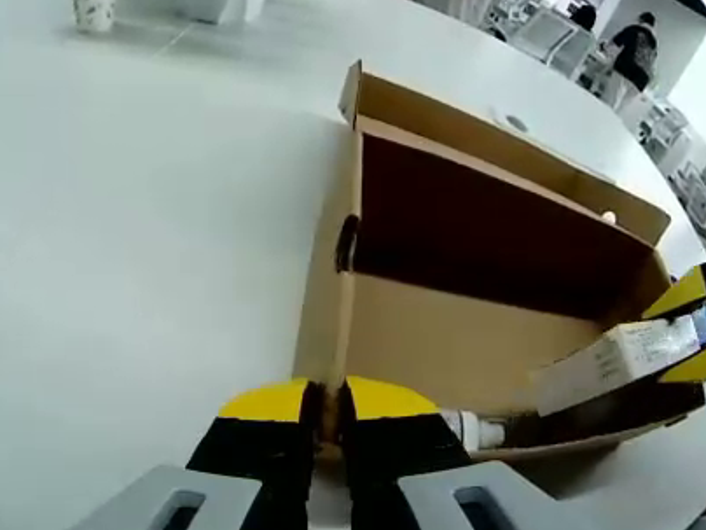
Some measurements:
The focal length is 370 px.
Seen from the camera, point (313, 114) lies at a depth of 33.9cm.
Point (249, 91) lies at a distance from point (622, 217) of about 41.4cm.
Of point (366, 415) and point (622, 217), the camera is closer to point (366, 415).
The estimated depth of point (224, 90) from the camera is 32.0cm.
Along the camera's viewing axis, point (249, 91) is 33.0cm out.
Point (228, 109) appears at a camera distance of 30.5cm.
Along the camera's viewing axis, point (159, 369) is 17.2cm out.
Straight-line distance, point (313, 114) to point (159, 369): 27.3cm.
